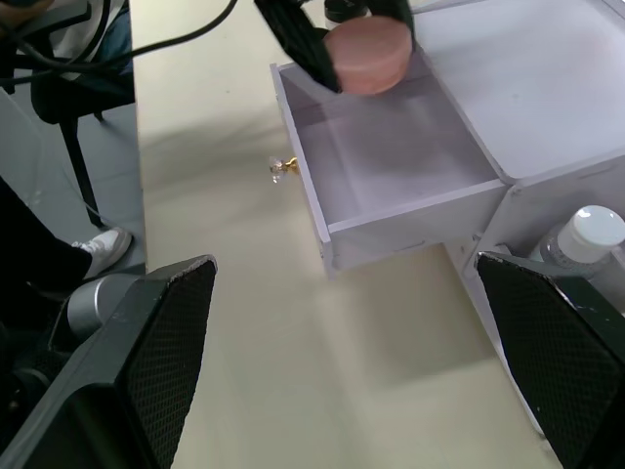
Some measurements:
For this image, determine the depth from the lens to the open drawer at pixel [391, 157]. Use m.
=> 0.249 metres
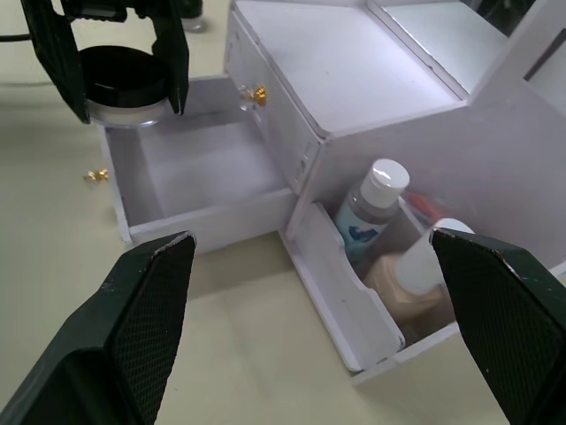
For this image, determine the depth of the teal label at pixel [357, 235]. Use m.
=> 0.226 metres
